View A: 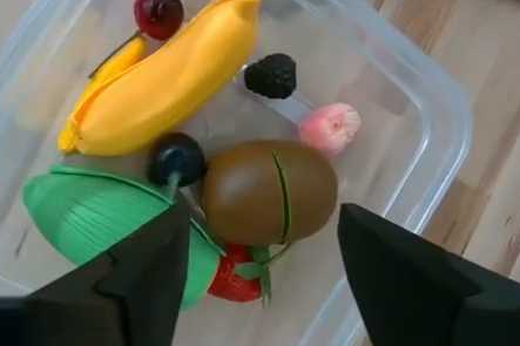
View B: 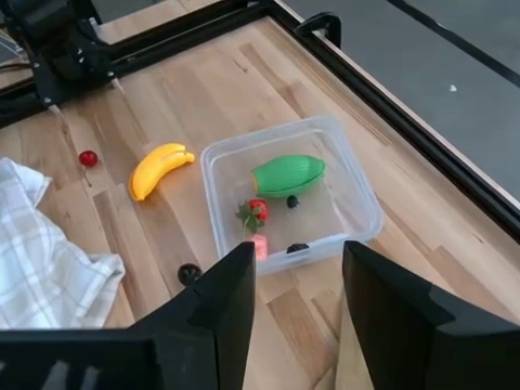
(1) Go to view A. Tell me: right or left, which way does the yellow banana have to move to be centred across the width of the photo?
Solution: Right.
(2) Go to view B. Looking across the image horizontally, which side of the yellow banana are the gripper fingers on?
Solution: Right.
